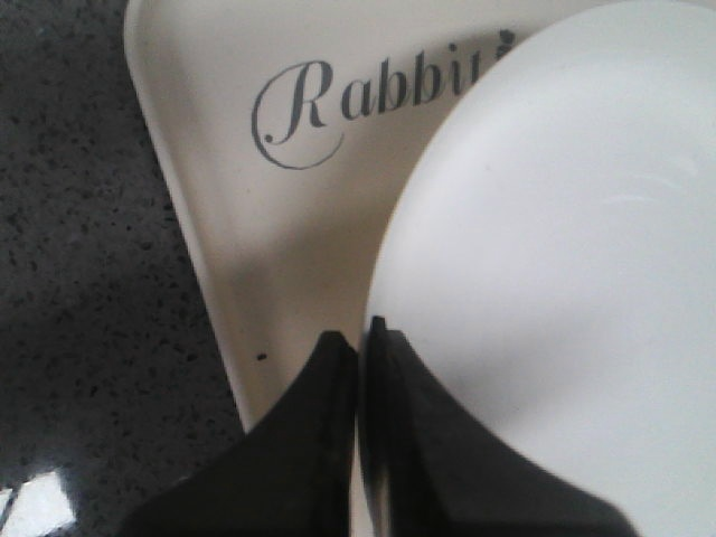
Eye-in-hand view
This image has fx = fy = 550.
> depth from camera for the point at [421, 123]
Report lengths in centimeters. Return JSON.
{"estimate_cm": 18.2}
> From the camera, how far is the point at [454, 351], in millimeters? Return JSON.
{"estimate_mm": 154}
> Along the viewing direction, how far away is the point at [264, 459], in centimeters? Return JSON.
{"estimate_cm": 7.1}
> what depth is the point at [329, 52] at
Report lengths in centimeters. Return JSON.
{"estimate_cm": 17.4}
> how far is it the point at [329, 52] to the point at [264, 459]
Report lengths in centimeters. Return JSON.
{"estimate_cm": 13.6}
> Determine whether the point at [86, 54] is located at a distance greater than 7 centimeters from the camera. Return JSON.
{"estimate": true}
